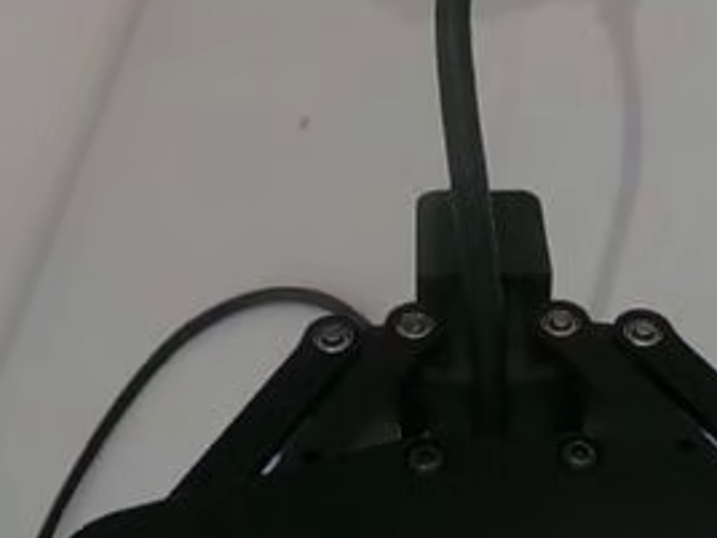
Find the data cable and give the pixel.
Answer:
(453,25)

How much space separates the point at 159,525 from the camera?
111mm

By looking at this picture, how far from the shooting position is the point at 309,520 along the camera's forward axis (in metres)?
0.110

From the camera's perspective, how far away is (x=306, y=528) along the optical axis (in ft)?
0.359

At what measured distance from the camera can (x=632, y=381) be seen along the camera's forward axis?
0.456ft

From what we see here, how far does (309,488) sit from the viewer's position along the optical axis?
11.4 cm

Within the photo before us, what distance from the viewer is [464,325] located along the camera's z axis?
0.150 m

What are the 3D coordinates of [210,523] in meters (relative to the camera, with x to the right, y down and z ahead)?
(-0.015, 0.025, 0.111)

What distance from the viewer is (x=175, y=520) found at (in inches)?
4.40

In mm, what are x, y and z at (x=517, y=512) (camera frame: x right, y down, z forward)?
(16, 24, 109)

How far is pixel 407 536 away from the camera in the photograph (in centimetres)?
10.7
